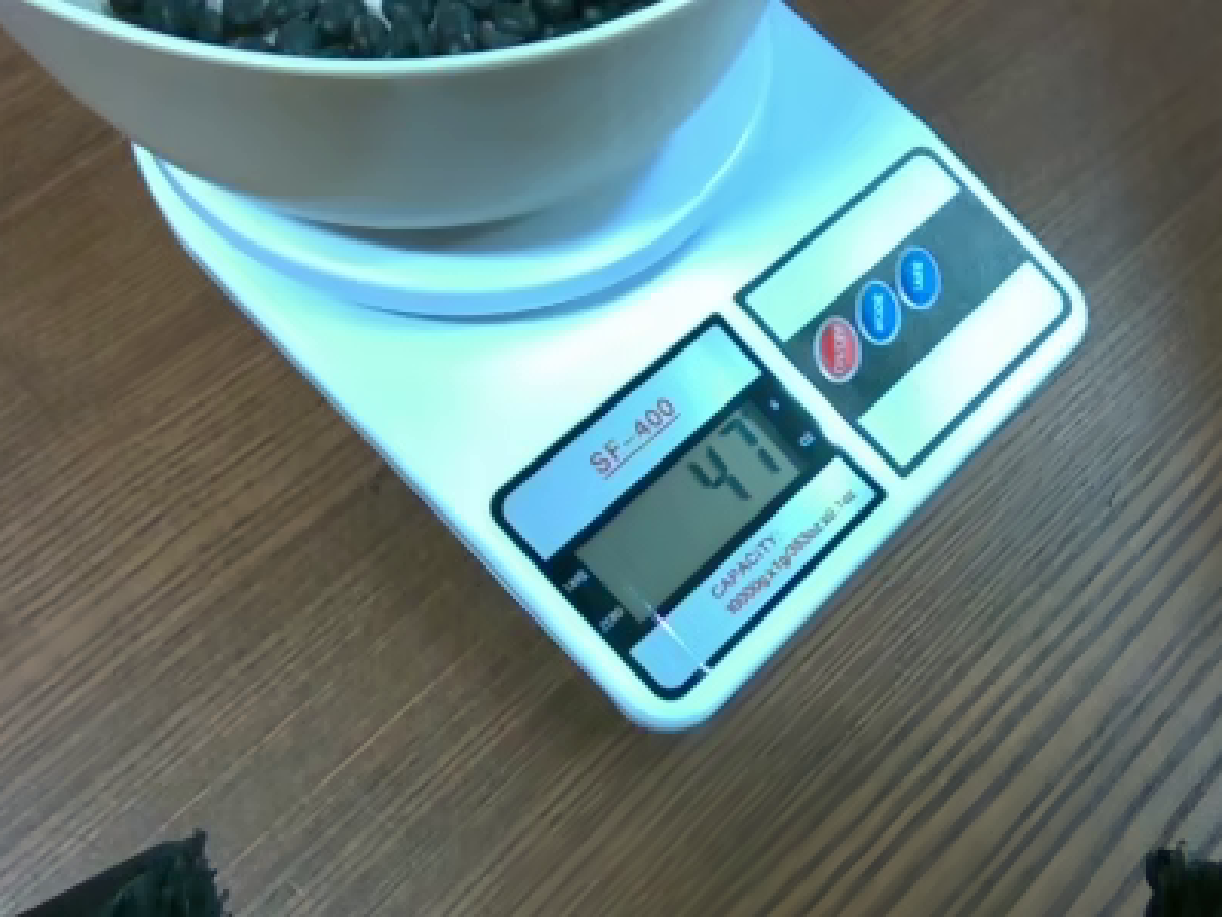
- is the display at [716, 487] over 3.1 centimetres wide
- no
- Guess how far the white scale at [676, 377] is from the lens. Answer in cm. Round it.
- about 21 centimetres
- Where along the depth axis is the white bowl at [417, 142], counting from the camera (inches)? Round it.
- about 6 inches
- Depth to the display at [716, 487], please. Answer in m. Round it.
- about 0.21 metres
